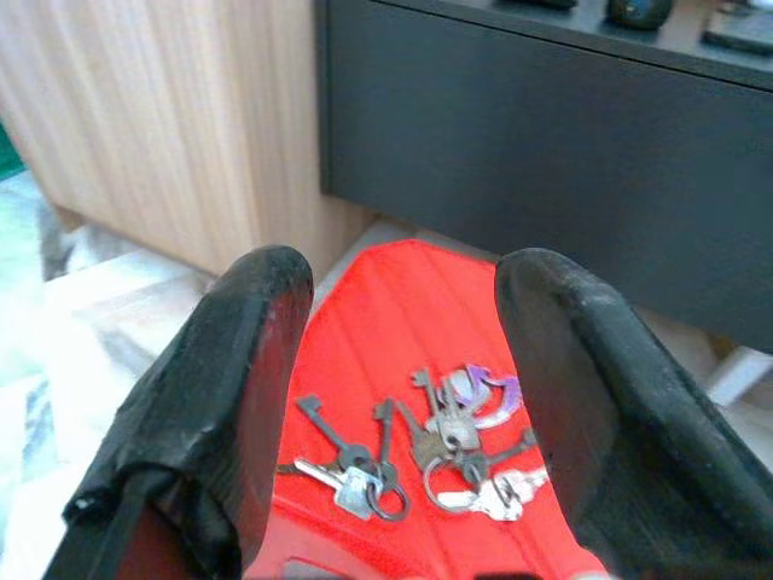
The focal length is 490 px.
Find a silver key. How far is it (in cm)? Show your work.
Pixel: (350, 483)
Edges: (294, 460), (364, 496)
Size in pixels = √((364 − 294)² + (496 − 460)²) = 79 px
True size ≈ 4.6 cm
Depth = focal length × true size / size in pixels = 490 × 4.6 / 79 = 28.5 cm
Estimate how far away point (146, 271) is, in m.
1.046
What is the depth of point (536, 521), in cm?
27.7
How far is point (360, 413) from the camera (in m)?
0.319
